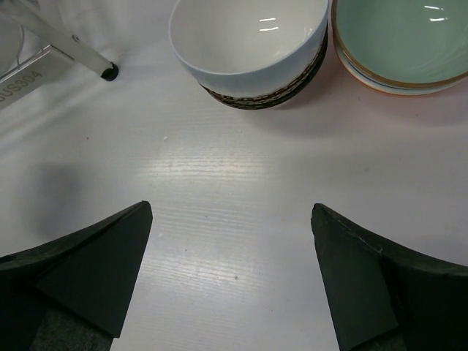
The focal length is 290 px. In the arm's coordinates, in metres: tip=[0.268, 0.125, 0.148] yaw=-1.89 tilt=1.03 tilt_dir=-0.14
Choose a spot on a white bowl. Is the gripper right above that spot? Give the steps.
White bowl: at (244, 49)
Going straight down, the gripper lands at: (276, 211)
Gap right in the picture ≈ -0.014 m
Gap up in the picture ≈ 0.134 m
Picture right, in the arm's axes = (cos(yaw), sin(yaw)) = (cos(-1.89), sin(-1.89)) = (-0.314, -0.949)
Picture up, in the arm's axes = (-sin(yaw), cos(yaw)) = (0.949, -0.314)
Move = gap right × picture right + gap up × picture up = -0.014 × (-0.314, -0.949) + 0.134 × (0.949, -0.314) = (0.132, -0.029) m
Goal = tip + move = (0.268, 0.125) + (0.132, -0.029) = (0.400, 0.096) m
Distance to move = √(0.132² + (-0.029)²) = 0.135 m
Lined up (within 0.02 m)? 0.135 ≥ 0.02, so no
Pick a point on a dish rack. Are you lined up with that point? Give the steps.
Dish rack: at (63, 49)
Going straight down, the gripper lands at: (276, 211)
Gap right in the picture ≈ -0.206 m
Gap up in the picture ≈ 0.165 m
Picture right, in the arm's axes = (cos(yaw), sin(yaw)) = (cos(-1.89), sin(-1.89)) = (-0.314, -0.949)
Picture up, in the arm's axes = (-sin(yaw), cos(yaw)) = (0.949, -0.314)
Move = gap right × picture right + gap up × picture up = -0.206 × (-0.314, -0.949) + 0.165 × (0.949, -0.314) = (0.221, 0.144) m
Goal = tip + move = (0.268, 0.125) + (0.221, 0.144) = (0.489, 0.269) m
Distance to move = √(0.221² + 0.144²) = 0.264 m
Lined up (within 0.02 m)? 0.264 ≥ 0.02, so no
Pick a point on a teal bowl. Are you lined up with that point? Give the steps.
Teal bowl: at (408, 44)
Going straight down, the gripper lands at: (276, 211)
Gap right in the picture ≈ 0.127 m
Gap up in the picture ≈ 0.156 m
Picture right, in the arm's axes = (cos(yaw), sin(yaw)) = (cos(-1.89), sin(-1.89)) = (-0.314, -0.949)
Picture up, in the arm's axes = (-sin(yaw), cos(yaw)) = (0.949, -0.314)
Move = gap right × picture right + gap up × picture up = 0.127 × (-0.314, -0.949) + 0.156 × (0.949, -0.314) = (0.108, -0.170) m
Goal = tip + move = (0.268, 0.125) + (0.108, -0.170) = (0.376, -0.045) m
Distance to move = √(0.108² + (-0.170)²) = 0.201 m
Lined up (within 0.02 m)? 0.201 ≥ 0.02, so no
